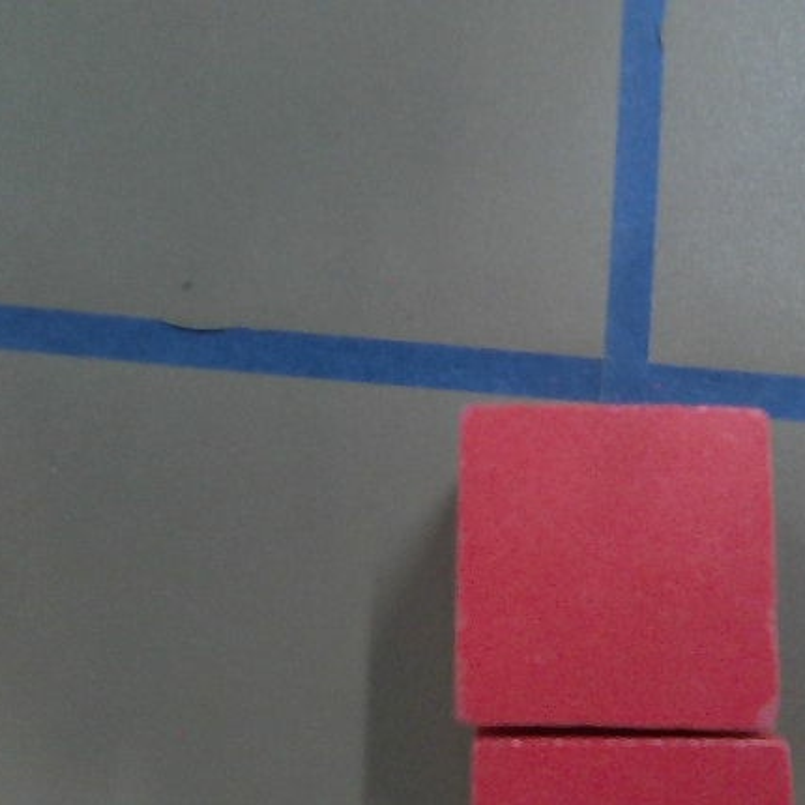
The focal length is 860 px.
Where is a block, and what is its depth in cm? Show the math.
Location: (620, 556)
Opposite edges: (616, 726), (622, 406)
Span in pixels = √((622 − 616)² + (726 − 406)²) = 320 px
Real span ≈ 5.2 cm
Depth = focal length × real span ÷ span in pixels = 860 × 5.2 ÷ 320 = 14.0 cm
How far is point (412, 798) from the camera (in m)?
0.186
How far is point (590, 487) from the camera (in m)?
0.144
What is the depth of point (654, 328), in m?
0.201
